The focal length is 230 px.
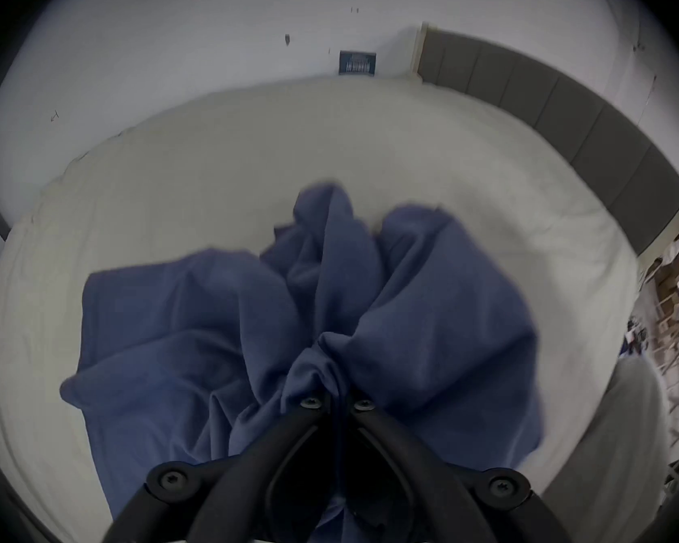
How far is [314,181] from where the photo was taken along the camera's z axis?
23.7 centimetres

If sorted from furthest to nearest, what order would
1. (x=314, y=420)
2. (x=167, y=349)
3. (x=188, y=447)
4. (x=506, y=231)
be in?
(x=506, y=231) > (x=167, y=349) > (x=188, y=447) > (x=314, y=420)

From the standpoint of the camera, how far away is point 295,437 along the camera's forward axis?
0.062 m

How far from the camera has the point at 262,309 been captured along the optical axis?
0.124 metres

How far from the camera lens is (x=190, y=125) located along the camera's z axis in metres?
0.364

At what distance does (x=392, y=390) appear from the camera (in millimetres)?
103

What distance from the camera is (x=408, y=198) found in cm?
23.4

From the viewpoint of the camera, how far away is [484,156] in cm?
33.3

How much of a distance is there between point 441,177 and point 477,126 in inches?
13.91

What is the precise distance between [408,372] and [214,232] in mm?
192

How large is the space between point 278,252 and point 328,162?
158mm

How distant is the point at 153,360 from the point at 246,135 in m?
0.334

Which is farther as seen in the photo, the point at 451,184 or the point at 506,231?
the point at 451,184

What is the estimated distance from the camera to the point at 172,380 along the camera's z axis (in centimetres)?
11.5

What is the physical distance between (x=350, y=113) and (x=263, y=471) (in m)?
0.486

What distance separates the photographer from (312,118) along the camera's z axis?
1.141 ft

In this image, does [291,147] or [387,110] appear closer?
[291,147]

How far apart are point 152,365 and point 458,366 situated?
0.644 feet

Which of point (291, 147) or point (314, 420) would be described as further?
point (291, 147)

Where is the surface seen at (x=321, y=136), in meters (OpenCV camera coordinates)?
(-0.027, -0.200, 0.304)

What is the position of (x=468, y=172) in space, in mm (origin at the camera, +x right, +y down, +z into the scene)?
(189, -150, 288)

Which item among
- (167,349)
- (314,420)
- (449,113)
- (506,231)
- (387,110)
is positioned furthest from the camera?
(449,113)

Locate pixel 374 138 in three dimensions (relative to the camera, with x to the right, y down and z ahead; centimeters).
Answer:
(5.2, -20.2, 31.2)
